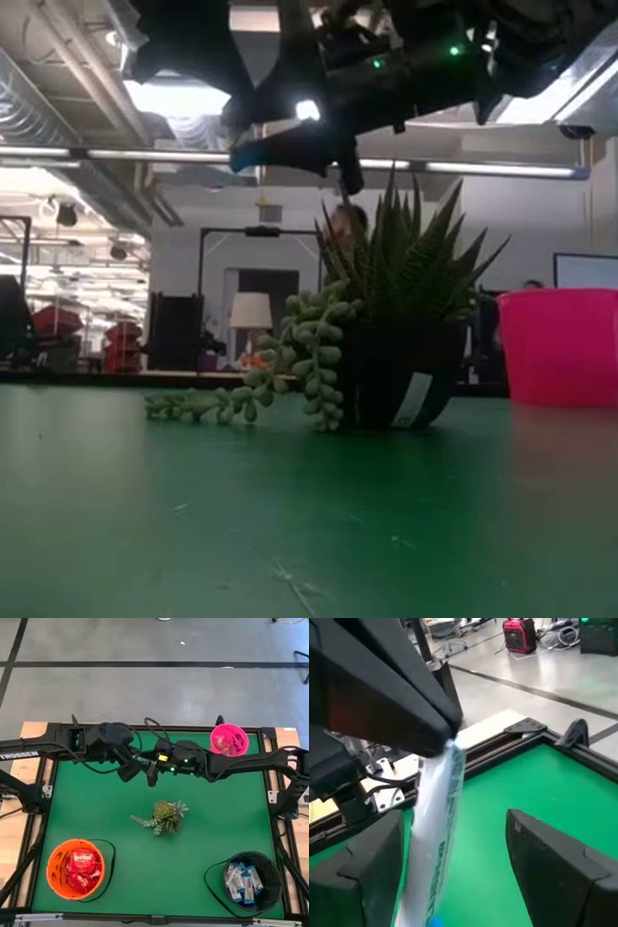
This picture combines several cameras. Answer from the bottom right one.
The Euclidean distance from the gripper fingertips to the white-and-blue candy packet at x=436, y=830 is 23 millimetres.
